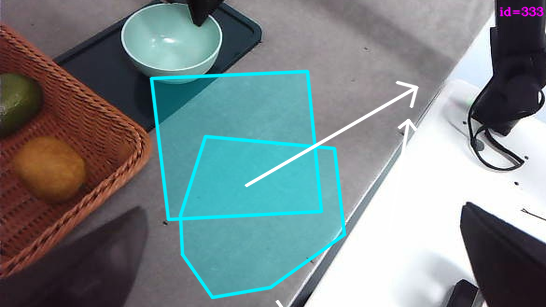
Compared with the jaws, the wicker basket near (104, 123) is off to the left.
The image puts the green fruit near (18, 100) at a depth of 0.45m.
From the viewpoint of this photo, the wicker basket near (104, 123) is 0.45m away.
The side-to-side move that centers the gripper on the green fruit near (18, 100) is 0.30m left.
